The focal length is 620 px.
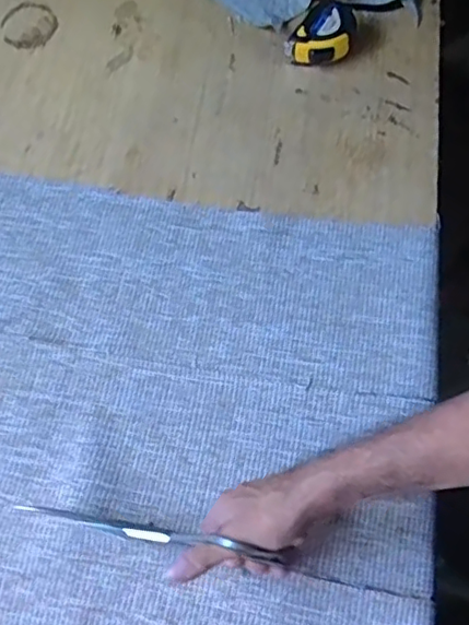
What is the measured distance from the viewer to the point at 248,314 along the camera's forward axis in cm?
66.4

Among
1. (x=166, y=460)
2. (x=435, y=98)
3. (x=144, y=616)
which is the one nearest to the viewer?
(x=144, y=616)

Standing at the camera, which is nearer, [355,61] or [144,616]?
[144,616]

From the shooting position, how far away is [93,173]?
74.4cm

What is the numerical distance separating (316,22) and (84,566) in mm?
669

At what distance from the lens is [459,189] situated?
1.615 meters

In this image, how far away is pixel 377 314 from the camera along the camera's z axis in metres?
0.658

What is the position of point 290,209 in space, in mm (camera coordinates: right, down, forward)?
(65, -119, 720)

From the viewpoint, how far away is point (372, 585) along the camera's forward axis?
1.820 ft

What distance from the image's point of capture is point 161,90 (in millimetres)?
782

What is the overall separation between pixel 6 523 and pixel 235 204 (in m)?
0.412

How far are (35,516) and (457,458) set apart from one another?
15.37 inches

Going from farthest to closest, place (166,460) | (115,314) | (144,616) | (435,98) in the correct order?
1. (435,98)
2. (115,314)
3. (166,460)
4. (144,616)

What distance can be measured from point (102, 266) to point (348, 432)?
1.057 feet

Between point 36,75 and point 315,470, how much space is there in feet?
2.044

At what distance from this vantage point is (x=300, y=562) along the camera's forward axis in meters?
0.564

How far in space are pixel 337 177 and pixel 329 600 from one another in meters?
0.457

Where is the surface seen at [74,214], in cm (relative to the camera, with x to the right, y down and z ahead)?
(-18.2, -11.1, 72.0)

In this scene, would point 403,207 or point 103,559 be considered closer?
point 103,559

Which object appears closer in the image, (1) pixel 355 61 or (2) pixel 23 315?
(2) pixel 23 315

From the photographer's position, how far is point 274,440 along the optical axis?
0.610 meters

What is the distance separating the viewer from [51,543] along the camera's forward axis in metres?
0.576

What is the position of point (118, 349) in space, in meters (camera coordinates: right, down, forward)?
(-0.122, 0.040, 0.658)
